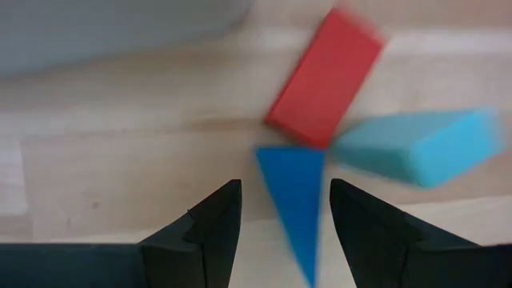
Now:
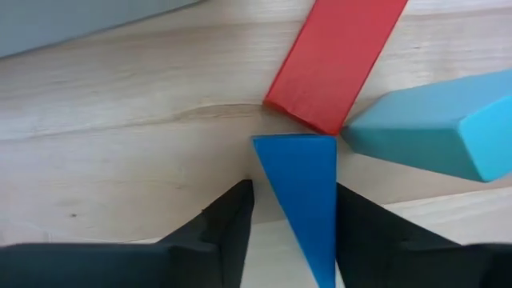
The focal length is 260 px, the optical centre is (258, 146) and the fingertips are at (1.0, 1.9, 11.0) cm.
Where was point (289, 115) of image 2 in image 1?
[287, 131]
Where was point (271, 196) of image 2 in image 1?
[266, 197]
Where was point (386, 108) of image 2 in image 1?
[365, 130]
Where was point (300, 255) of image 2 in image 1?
[290, 250]
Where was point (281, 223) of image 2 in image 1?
[274, 221]
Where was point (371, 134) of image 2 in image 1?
[352, 150]
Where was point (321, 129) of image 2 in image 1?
[312, 142]
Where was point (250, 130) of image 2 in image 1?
[251, 139]
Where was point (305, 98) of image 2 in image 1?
[299, 117]
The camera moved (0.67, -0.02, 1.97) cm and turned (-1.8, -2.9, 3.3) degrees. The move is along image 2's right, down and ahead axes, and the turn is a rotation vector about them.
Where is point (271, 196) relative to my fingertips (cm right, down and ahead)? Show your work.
Match in image 1: (266, 197)
Lens distortion: small
Corrected for the turn = (266, 197) rotated by (1.8, 2.9, -3.3) degrees = (282, 188)
Disparity in x = 282 - 271 = 11 px
Pixels from centre = 282 - 258 = 24 px
Depth = (focal length · move right - pixels from centre · move ahead) / disparity = (260 · 0.67 - 24 · 1.97) / 11 = (174.2 - 47.28) / 11 = 126.92 / 11 = 11.5 cm
Right of the camera = (x - centre x) · depth / focal length = (271 - 258) · 11.5 / 260 = 0.6 cm
Down from the camera = (y - centre y) · depth / focal length = (196 - 146) · 11.5 / 260 = 2.2 cm
Offset = (right, down, depth) - fingertips = (0.6, 2.2, 11.5) - (1.0, 1.9, 11.0) = (-0.4, 0.3, 0.5) cm
Would the fingertips close on that exact spot? yes
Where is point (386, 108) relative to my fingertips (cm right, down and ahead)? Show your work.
Match in image 1: (365, 130)
Lens distortion: small
Corrected for the turn = (365, 130) rotated by (1.8, 2.9, -3.3) degrees = (380, 115)
Disparity in y = 115 - 108 = 7 px, too small to triangulate
Estimated depth ≈ 9.6 cm
Right of the camera = (x - centre x) · depth / focal length = (386 - 258) · 9.6 / 260 = 4.7 cm
Down from the camera = (y - centre y) · depth / focal length = (108 - 146) · 9.6 / 260 = -1.4 cm
Offset = (right, down, depth) - fingertips = (4.7, -1.4, 9.6) - (1.0, 1.9, 11.0) = (3.7, -3.3, -1.4) cm
Would the fingertips close on that exact spot? no
